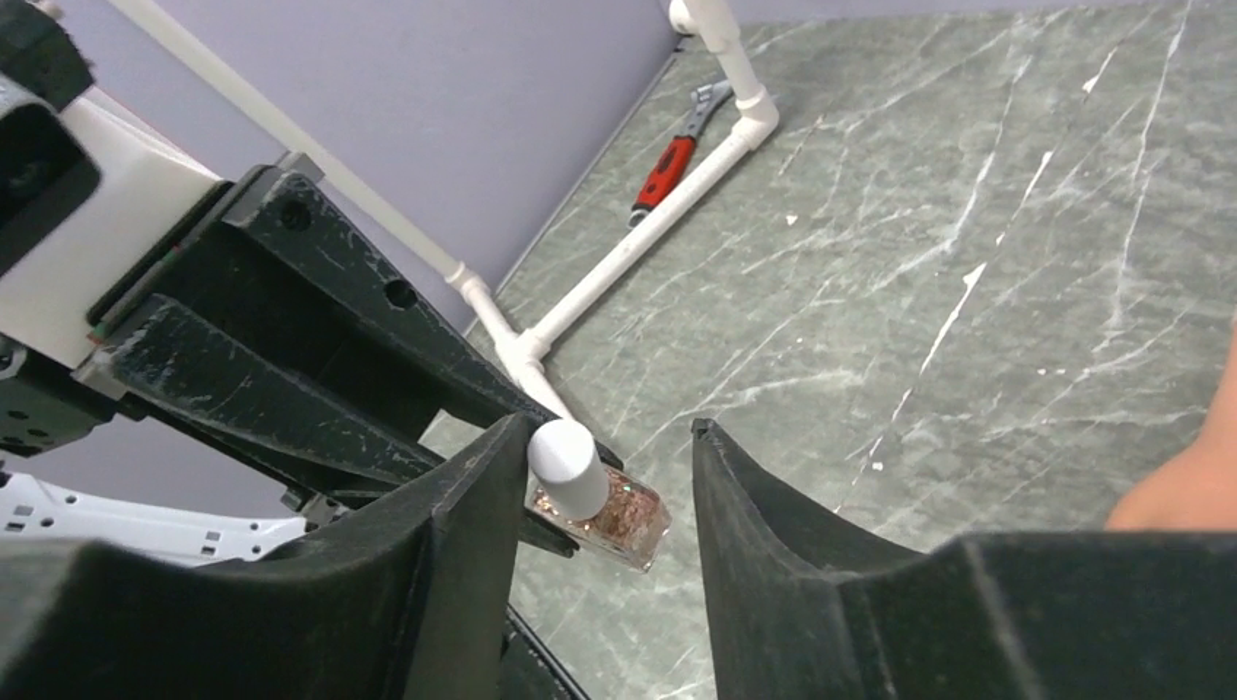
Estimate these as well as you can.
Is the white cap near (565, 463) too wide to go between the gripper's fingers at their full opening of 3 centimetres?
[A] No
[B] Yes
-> [A] No
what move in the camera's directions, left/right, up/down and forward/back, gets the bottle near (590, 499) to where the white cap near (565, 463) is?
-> left by 0.5 centimetres, then up by 1.1 centimetres, then back by 1.2 centimetres
